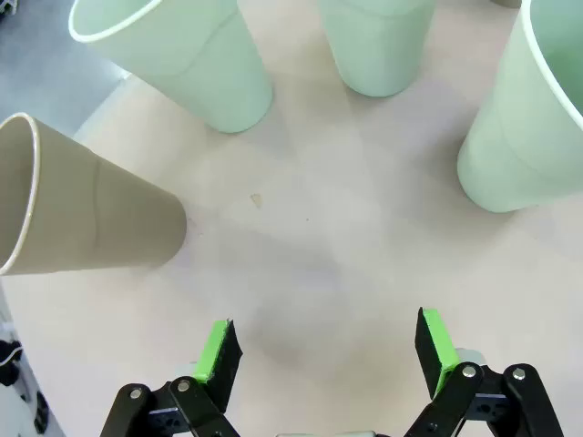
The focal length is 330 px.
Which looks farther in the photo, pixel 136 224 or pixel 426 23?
pixel 136 224

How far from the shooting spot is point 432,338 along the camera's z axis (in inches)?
4.22

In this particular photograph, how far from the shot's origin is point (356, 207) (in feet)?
0.799

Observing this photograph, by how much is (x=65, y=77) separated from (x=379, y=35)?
420mm

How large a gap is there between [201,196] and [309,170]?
0.093 meters

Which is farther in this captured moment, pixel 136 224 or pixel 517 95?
pixel 136 224

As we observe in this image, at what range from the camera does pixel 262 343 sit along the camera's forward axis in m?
0.246

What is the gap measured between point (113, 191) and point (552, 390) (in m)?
0.362

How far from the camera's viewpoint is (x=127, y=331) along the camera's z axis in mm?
273

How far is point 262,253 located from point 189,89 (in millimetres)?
133

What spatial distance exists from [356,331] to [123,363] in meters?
0.222

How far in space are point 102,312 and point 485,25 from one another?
46.8cm

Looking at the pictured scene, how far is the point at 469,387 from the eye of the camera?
0.251 ft

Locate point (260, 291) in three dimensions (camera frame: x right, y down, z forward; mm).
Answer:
(-24, 52, 251)

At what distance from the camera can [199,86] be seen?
0.186 metres

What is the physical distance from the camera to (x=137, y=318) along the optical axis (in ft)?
0.894

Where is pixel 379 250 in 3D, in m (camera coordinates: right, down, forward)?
(0.064, 0.019, 0.236)

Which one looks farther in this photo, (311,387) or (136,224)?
(311,387)

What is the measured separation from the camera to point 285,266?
0.819 ft

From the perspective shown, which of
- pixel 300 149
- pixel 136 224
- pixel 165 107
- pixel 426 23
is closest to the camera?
pixel 426 23

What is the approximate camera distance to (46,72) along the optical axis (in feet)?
1.206

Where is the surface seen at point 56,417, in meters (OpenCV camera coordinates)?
(-0.298, 0.244, 0.287)

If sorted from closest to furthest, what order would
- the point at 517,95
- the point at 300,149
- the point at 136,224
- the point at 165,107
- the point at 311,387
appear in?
the point at 517,95 → the point at 136,224 → the point at 311,387 → the point at 300,149 → the point at 165,107
